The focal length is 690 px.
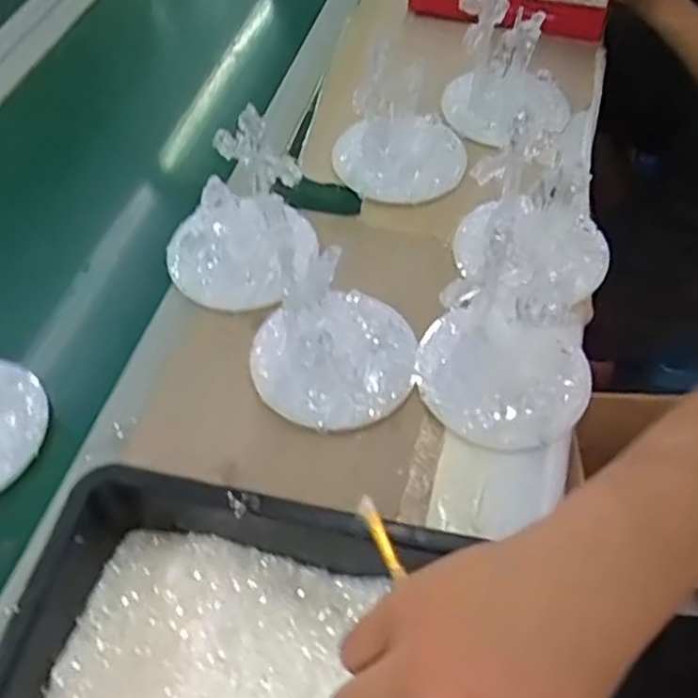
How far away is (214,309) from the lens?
1.957 feet

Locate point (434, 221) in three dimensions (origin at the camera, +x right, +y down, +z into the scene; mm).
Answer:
(81, -122, 664)

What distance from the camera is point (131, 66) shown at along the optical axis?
1.35 meters

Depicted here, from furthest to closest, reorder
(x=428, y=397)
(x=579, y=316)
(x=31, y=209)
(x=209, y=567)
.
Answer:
1. (x=31, y=209)
2. (x=579, y=316)
3. (x=428, y=397)
4. (x=209, y=567)

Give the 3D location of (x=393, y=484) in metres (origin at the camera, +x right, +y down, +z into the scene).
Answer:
(0.033, 0.099, 0.506)

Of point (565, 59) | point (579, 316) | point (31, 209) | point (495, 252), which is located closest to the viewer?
point (495, 252)

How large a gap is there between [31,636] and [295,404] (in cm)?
22.8

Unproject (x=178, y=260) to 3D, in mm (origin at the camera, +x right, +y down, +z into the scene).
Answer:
(-149, -78, 607)

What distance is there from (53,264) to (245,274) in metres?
0.66

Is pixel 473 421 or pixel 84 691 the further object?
pixel 473 421

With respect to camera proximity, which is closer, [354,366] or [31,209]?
[354,366]

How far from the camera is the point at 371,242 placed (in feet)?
2.19

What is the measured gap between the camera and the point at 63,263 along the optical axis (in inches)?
44.71

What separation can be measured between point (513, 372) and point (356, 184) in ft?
0.83

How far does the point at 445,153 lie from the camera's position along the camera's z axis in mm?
672

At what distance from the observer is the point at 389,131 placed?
67.8cm

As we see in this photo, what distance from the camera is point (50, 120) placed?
1017 millimetres

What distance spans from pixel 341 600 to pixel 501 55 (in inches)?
22.09

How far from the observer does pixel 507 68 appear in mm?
719

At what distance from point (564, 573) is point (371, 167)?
0.49 meters

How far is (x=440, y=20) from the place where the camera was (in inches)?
32.67

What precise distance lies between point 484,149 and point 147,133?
944 millimetres

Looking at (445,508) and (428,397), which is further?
(428,397)
